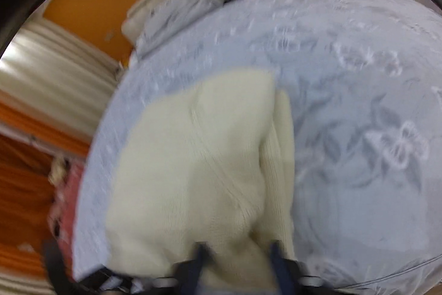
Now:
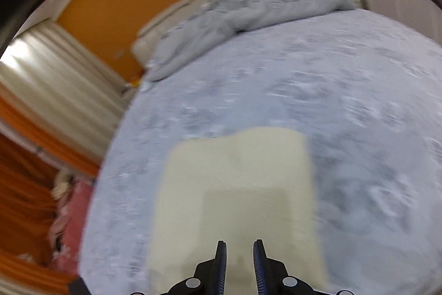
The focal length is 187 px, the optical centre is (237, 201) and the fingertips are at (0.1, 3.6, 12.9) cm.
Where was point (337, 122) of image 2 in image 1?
[323, 67]
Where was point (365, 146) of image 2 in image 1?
[357, 89]
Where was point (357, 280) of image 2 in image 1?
[352, 252]
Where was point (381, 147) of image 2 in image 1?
[377, 90]
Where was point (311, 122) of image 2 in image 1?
[294, 68]
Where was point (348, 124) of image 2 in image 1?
[336, 68]
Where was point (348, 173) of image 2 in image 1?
[337, 117]
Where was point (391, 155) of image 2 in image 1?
[391, 99]
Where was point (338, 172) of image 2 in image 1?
[325, 116]
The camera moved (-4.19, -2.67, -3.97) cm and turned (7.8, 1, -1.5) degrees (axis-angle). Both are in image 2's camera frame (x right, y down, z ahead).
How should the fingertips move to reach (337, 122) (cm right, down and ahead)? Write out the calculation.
In image 1: (323, 67)
Lens distortion: too large to triangulate
Depth by eye: about 25.2 cm
Right of the camera: about 16.2 cm
Down from the camera: about -12.8 cm
Offset = (right, down, depth) - fingertips = (16.2, -12.8, 25.2) - (0.1, 3.6, 12.9) = (16.1, -16.4, 12.3) cm
Between the fingers? no
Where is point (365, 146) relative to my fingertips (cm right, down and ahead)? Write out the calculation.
In image 1: (357, 89)
Lens distortion: too large to triangulate
Depth by eye: about 21.5 cm
Right of the camera: about 18.5 cm
Down from the camera: about -7.9 cm
Offset = (right, down, depth) - fingertips = (18.5, -7.9, 21.5) - (0.1, 3.6, 12.9) = (18.4, -11.5, 8.6) cm
Between the fingers? no
